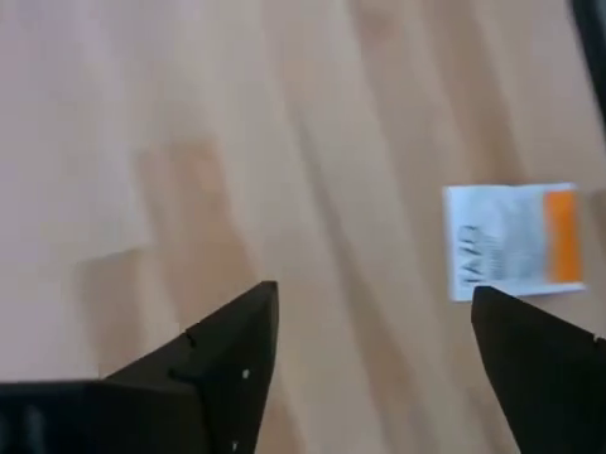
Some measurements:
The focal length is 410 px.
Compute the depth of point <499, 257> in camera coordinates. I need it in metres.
It's roughly 0.241m from the lens.
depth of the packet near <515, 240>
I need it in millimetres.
Its depth is about 242mm.
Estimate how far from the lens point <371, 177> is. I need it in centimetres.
24.1cm.
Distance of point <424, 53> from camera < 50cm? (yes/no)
Yes
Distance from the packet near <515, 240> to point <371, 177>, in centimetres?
approx 9.9cm
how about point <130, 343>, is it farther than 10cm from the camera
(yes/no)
Yes
